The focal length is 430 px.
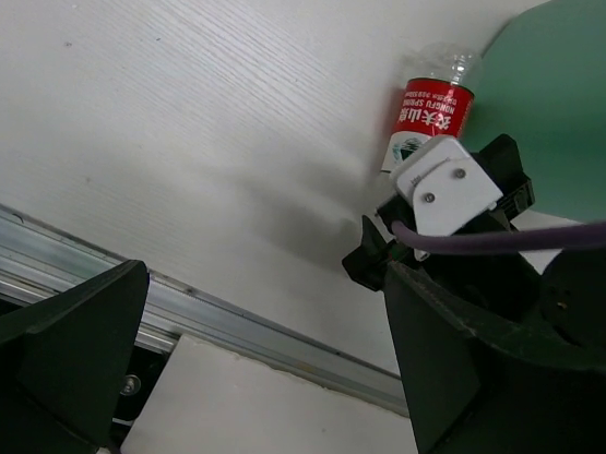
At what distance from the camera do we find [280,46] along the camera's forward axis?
1.229ft

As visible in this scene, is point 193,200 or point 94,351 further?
point 193,200

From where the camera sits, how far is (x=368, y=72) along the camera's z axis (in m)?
0.411

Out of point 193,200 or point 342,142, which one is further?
point 342,142

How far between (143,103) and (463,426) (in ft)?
1.090

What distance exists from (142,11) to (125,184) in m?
0.139

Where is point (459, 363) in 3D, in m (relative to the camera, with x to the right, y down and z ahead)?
(0.033, 0.029, 0.091)

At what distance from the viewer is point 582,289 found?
0.648 feet

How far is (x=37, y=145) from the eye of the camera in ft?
1.045

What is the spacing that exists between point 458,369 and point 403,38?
0.395 m

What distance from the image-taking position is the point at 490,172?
0.928 feet

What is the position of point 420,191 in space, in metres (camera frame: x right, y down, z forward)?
(0.063, -0.019, 0.233)

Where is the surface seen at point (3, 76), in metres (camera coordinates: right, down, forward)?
(-0.222, -0.112, 0.302)

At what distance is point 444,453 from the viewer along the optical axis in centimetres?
9.9

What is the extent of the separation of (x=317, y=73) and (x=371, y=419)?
1.228 feet

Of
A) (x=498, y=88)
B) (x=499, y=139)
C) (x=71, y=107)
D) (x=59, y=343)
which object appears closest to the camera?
(x=59, y=343)

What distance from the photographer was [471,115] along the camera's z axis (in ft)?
1.396

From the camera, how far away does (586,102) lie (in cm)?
31.3

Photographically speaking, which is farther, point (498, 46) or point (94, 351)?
point (498, 46)

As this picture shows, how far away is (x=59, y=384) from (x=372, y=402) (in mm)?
454

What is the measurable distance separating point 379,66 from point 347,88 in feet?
0.133

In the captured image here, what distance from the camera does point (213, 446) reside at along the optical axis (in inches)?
16.45

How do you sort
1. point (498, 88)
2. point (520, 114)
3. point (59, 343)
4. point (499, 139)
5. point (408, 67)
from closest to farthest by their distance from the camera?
point (59, 343)
point (499, 139)
point (520, 114)
point (498, 88)
point (408, 67)
